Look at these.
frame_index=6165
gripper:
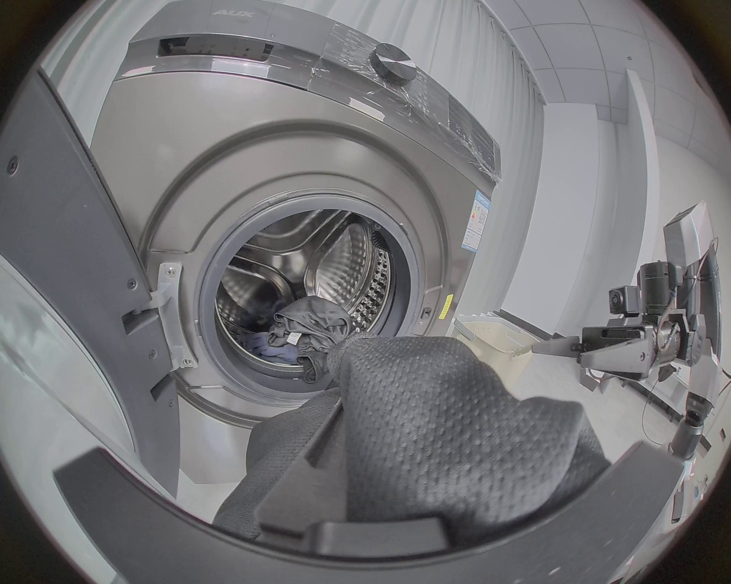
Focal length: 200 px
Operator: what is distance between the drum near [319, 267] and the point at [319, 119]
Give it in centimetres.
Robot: 39.0 centimetres
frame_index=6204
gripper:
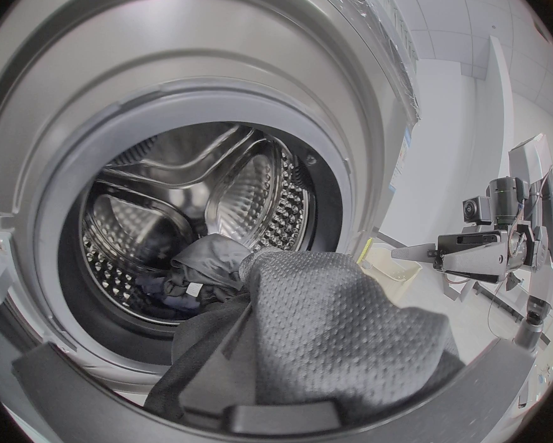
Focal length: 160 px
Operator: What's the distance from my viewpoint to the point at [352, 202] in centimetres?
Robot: 18.8 centimetres
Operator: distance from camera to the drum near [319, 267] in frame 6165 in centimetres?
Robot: 52.1 centimetres
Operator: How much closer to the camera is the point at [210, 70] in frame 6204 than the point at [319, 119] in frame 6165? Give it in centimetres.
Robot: 9.6 centimetres
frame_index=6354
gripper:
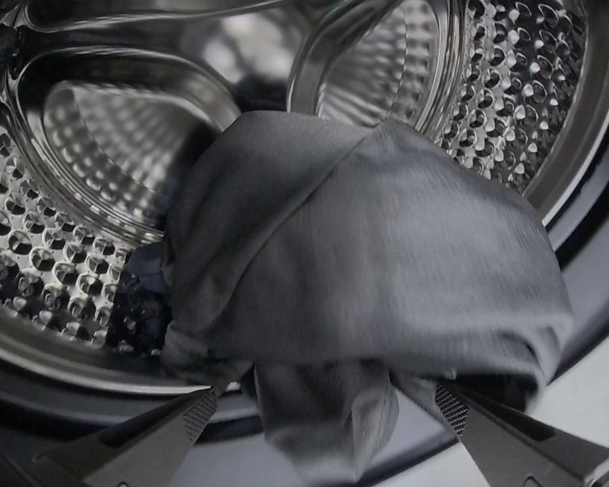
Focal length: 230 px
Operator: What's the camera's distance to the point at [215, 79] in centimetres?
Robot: 18.3 centimetres
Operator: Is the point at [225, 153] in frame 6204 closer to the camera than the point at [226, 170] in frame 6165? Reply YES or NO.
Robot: NO
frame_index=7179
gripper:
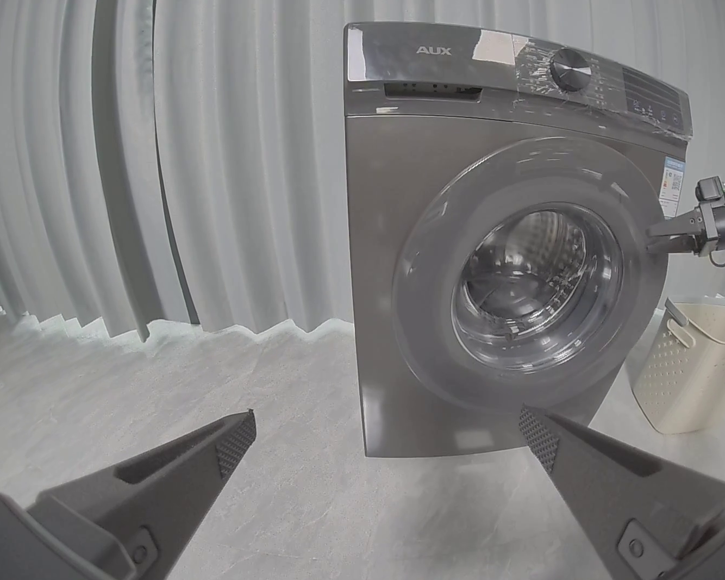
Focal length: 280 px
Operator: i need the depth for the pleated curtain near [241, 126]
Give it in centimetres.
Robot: 80.8 centimetres
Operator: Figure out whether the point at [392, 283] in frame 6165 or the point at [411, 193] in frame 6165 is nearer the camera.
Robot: the point at [411, 193] in frame 6165
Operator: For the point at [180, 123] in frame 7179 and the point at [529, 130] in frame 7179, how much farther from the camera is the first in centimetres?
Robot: 47.6 centimetres
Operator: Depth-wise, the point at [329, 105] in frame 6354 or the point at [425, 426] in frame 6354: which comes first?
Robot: the point at [425, 426] in frame 6354
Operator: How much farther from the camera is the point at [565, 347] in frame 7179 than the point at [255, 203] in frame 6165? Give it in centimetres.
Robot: 29.6 centimetres
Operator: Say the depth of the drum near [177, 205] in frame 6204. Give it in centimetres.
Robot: 32.8 centimetres
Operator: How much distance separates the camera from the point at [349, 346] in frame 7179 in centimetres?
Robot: 105.9 centimetres
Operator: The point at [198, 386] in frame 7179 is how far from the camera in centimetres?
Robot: 87.1 centimetres
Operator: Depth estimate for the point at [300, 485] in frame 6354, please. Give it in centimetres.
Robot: 7.6 centimetres
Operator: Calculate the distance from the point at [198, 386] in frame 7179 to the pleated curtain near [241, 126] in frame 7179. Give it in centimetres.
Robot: 88.0 centimetres
